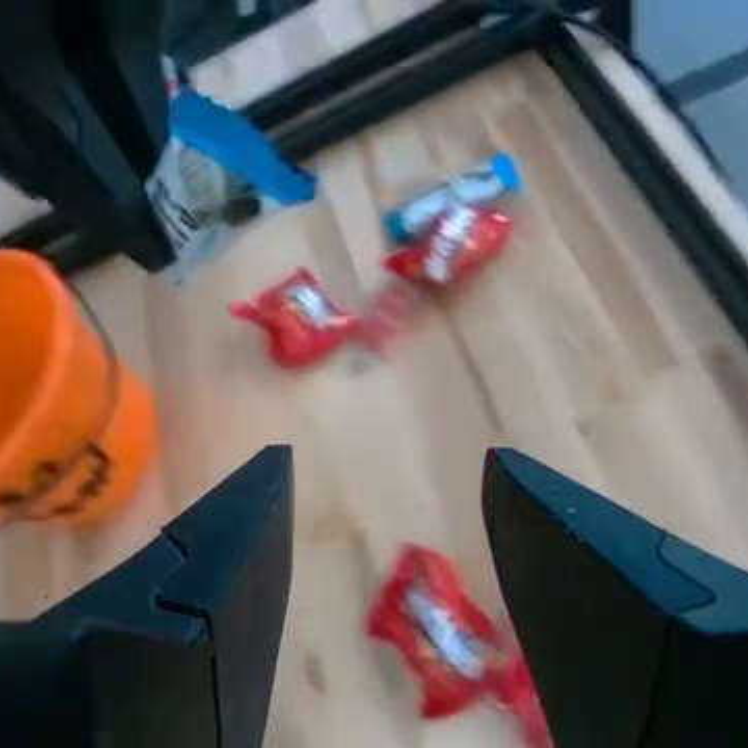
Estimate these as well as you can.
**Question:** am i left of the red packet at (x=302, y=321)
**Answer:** Nope

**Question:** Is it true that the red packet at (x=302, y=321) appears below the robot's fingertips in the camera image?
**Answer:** Nope

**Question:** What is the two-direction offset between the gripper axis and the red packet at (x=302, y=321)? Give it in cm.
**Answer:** Left 3.8 centimeters, down 7.0 centimeters

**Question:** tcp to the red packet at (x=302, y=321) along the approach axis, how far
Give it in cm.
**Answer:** Approximately 32.8 centimeters

